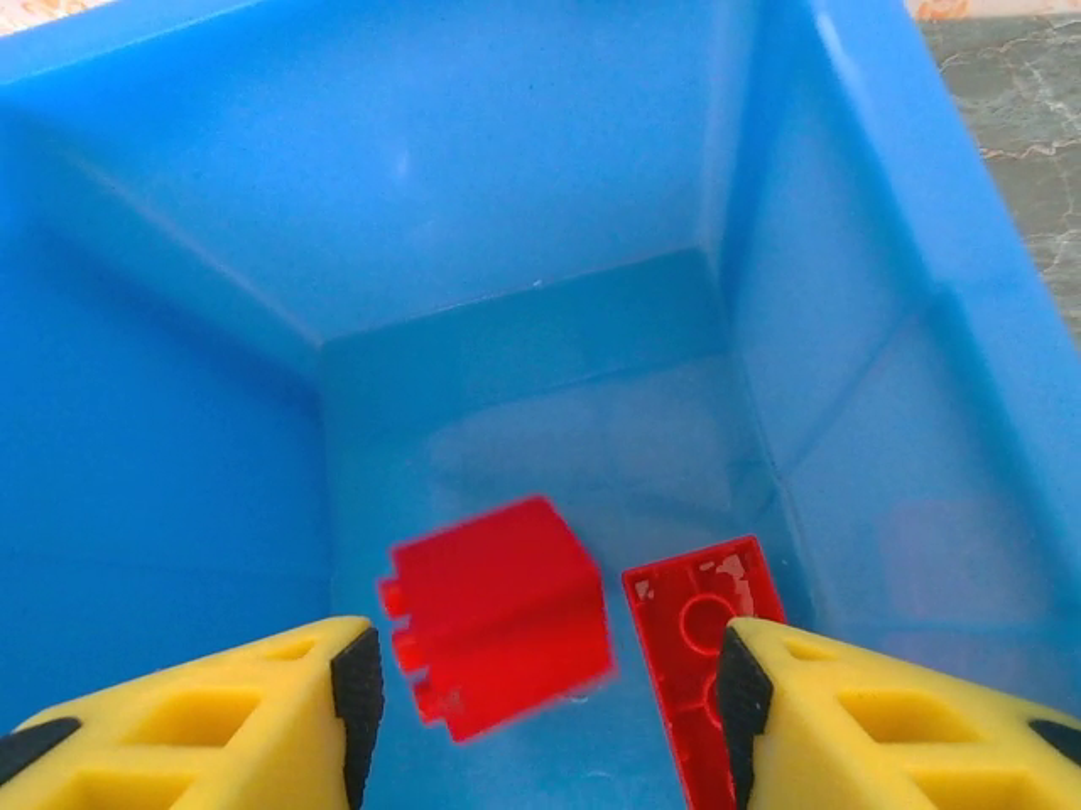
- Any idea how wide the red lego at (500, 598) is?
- 4.4 centimeters
